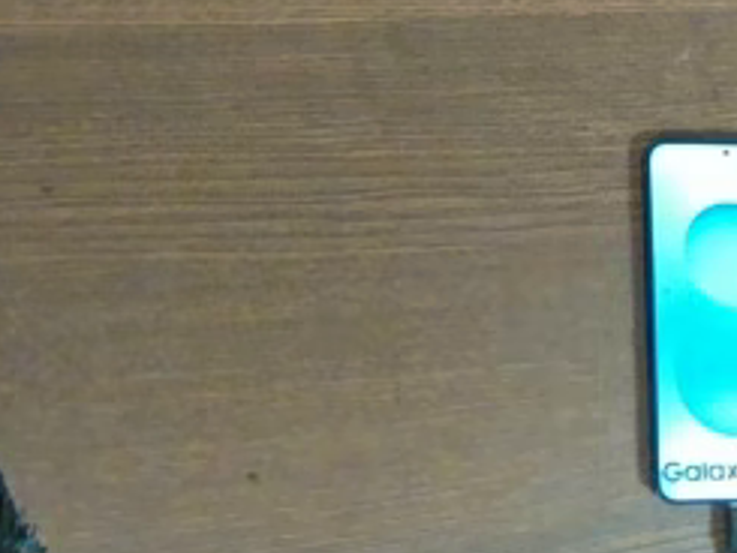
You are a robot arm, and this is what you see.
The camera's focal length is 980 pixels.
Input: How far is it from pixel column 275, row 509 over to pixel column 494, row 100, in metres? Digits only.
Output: 0.20
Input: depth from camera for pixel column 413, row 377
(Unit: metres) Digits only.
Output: 0.43
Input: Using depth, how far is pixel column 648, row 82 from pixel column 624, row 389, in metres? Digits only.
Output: 0.14
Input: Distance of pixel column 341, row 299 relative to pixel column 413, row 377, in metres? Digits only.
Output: 0.05
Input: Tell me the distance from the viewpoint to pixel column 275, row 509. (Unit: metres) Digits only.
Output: 0.42
